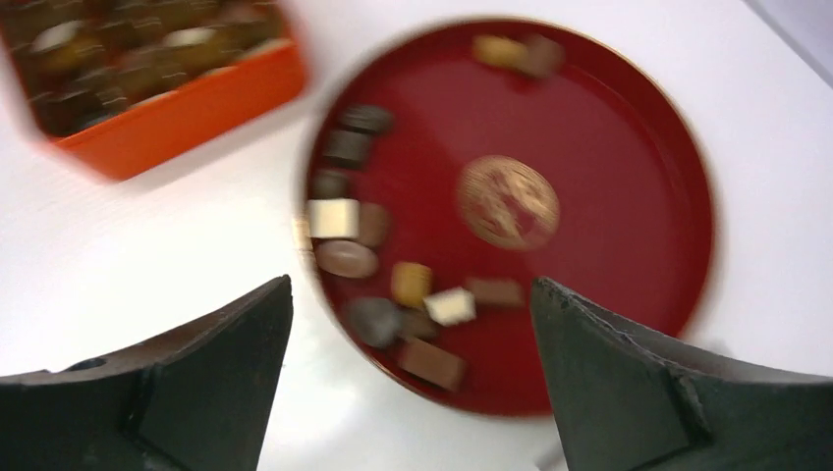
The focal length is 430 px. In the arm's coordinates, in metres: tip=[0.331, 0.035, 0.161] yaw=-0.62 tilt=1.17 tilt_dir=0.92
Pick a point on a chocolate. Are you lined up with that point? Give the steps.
Chocolate: at (426, 360)
Spot straight below the gripper: (397, 318)
Error right in the image ~ 0.019 m
Error up in the image ~ -0.026 m
Image right, in the arm's axes = (cos(yaw), sin(yaw)) = (cos(-0.62), sin(-0.62)) = (0.814, -0.581)
Image up, in the arm's axes = (-sin(yaw), cos(yaw)) = (0.581, 0.814)
Move = error right * image right + error up * image up = 0.019 * (0.814, -0.581) + (-0.026) * (0.581, 0.814) = (0.000, -0.032) m
Goal = tip + move = (0.331, 0.035) + (0.000, -0.032) = (0.331, 0.003) m
Distance to move = sqrt(0.000**2 + (-0.032)**2) = 0.032 m
Lined up (within 0.02 m)? 0.032 >= 0.02, so no
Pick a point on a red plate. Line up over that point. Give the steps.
Red plate: at (611, 235)
Spot straight below the gripper: (397, 318)
Error right in the image ~ 0.161 m
Error up in the image ~ 0.065 m
Image right, in the arm's axes = (cos(yaw), sin(yaw)) = (cos(-0.62), sin(-0.62)) = (0.814, -0.581)
Image up, in the arm's axes = (-sin(yaw), cos(yaw)) = (0.581, 0.814)
Move = error right * image right + error up * image up = 0.161 * (0.814, -0.581) + 0.065 * (0.581, 0.814) = (0.169, -0.041) m
Goal = tip + move = (0.331, 0.035) + (0.169, -0.041) = (0.500, -0.006) m
Distance to move = sqrt(0.169**2 + (-0.041)**2) = 0.174 m
Lined up before the move (within 0.02 m)? 0.174 >= 0.02, so no
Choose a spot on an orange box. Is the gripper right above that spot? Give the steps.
Orange box: at (172, 123)
Spot straight below the gripper: (397, 318)
Error right in the image ~ -0.156 m
Error up in the image ~ 0.129 m
Image right, in the arm's axes = (cos(yaw), sin(yaw)) = (cos(-0.62), sin(-0.62)) = (0.814, -0.581)
Image up, in the arm's axes = (-sin(yaw), cos(yaw)) = (0.581, 0.814)
Move = error right * image right + error up * image up = -0.156 * (0.814, -0.581) + 0.129 * (0.581, 0.814) = (-0.052, 0.196) m
Goal = tip + move = (0.331, 0.035) + (-0.052, 0.196) = (0.279, 0.231) m
Distance to move = sqrt((-0.052)**2 + 0.196**2) = 0.203 m
Lined up (within 0.02 m)? 0.203 >= 0.02, so no
